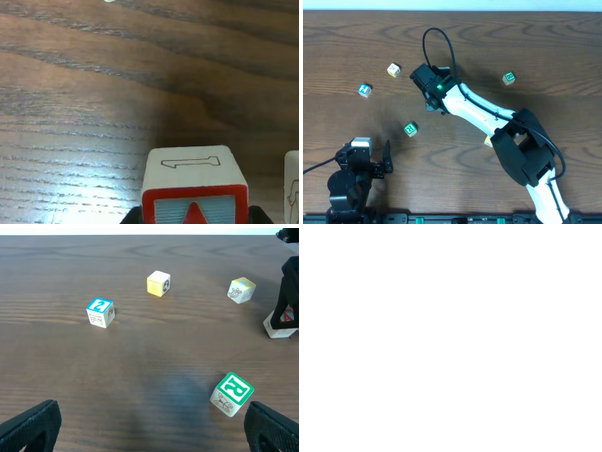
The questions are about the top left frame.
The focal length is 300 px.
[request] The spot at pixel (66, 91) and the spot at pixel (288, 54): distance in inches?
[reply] About 3.4 in.
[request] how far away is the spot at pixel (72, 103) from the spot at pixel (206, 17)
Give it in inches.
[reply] About 2.4 in.
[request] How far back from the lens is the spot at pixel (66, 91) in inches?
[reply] About 4.7 in.
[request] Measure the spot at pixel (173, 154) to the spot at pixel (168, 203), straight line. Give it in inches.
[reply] About 1.1 in.
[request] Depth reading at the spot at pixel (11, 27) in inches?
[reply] About 4.7 in.
